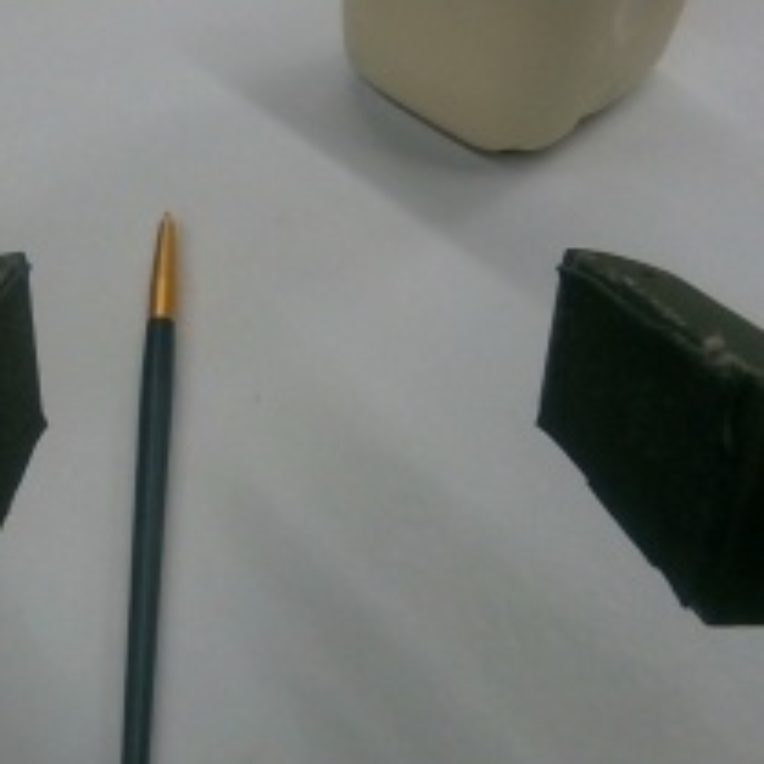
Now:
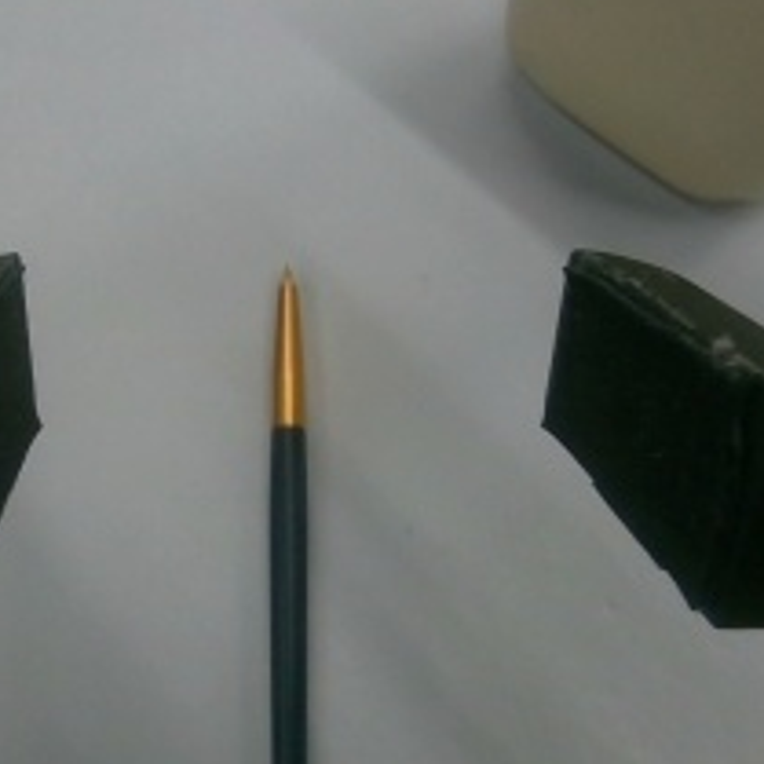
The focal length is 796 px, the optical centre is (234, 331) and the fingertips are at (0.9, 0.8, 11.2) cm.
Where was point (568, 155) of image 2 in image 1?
[399, 134]
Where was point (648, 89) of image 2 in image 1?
[439, 63]
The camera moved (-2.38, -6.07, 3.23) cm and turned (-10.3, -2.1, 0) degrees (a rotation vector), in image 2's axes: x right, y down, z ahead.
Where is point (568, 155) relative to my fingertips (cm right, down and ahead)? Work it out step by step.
Same point in image 1: (399, 134)
Lens distortion: small
Without the rotation = (399, 134) rotated by (10.3, 2.1, 0) degrees = (441, -29)
Shift in y = -29 - 155 = -184 px
Pixels from centre = -29 - 331 = -360 px
Depth = (focal length · move down - pixels from centre · move ahead) / shift = (796 · (-6.07) - (-360) · 3.23) / (-184) = (-4831.72 - (-1162.8)) / (-184) = -3668.92 / (-184) = 19.9 cm
Right of the camera = (x - centre x) · depth / focal length = (568 - 234) · 19.9 / 796 = 8.3 cm
Down from the camera = (y - centre y) · depth / focal length = (155 - 331) · 19.9 / 796 = -4.4 cm
Offset = (right, down, depth) - fingertips = (8.3, -4.4, 19.9) - (0.9, 0.8, 11.2) = (7.4, -5.2, 8.7) cm
Is that point where the fingertips would close? no
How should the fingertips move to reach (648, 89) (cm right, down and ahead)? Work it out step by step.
Same point in image 1: (439, 63)
Lens distortion: small
Without the rotation = (439, 63) rotated by (10.3, 2.1, 0) degrees = (489, -113)
Shift in y = -113 - 89 = -202 px
Pixels from centre = -113 - 331 = -444 px
Depth = (focal length · move down - pixels from centre · move ahead) / shift = (796 · (-6.07) - (-444) · 3.23) / (-202) = (-4831.72 - (-1434.12)) / (-202) = -3397.6 / (-202) = 16.8 cm
Right of the camera = (x - centre x) · depth / focal length = (648 - 234) · 16.8 / 796 = 8.7 cm
Down from the camera = (y - centre y) · depth / focal length = (89 - 331) · 16.8 / 796 = -5.1 cm
Offset = (right, down, depth) - fingertips = (8.7, -5.1, 16.8) - (0.9, 0.8, 11.2) = (7.8, -5.9, 5.6) cm
Is that point where the fingertips would close? no
